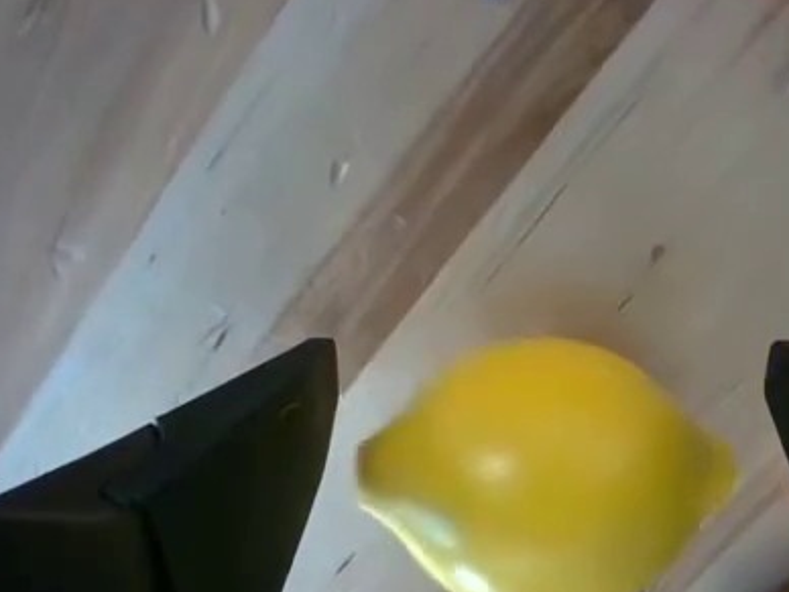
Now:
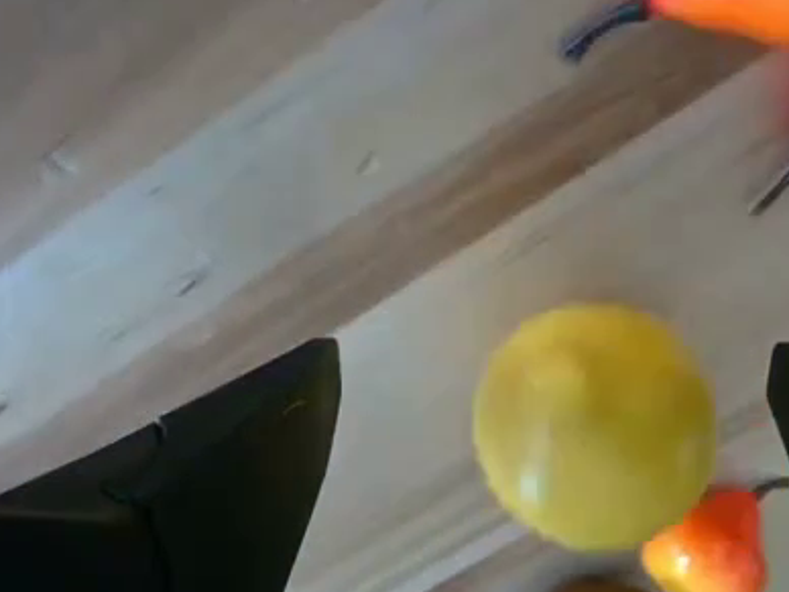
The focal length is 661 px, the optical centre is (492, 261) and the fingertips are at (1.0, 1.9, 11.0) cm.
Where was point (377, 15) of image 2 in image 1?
[288, 14]
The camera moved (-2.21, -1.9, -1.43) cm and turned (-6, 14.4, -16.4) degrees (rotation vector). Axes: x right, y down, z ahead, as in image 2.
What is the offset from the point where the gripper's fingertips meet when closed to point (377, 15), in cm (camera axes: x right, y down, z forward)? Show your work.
Same point in image 1: (288, 14)
Lens distortion: small
With the camera's turn undone = (288, 14) rotated by (6, -14.4, 16.4) degrees = (178, -183)
Shift in x = 178 - 377 = -199 px
Pixels from centre = 178 - 492 = -314 px
Depth = (focal length · move right - pixels from centre · move ahead) / shift = (661 · (-2.21) - (-314) · (-1.43)) / (-199) = (-1460.81 - 449.02) / (-199) = -1909.83 / (-199) = 9.6 cm
Right of the camera = (x - centre x) · depth / focal length = (377 - 492) · 9.6 / 661 = -1.7 cm
Down from the camera = (y - centre y) · depth / focal length = (15 - 261) · 9.6 / 661 = -3.6 cm
From the fingertips = (right, down, depth) - fingertips = (-1.7, -3.6, 9.6) - (1.0, 1.9, 11.0) = (-2.7, -5.5, -1.4) cm
Between the fingers? no
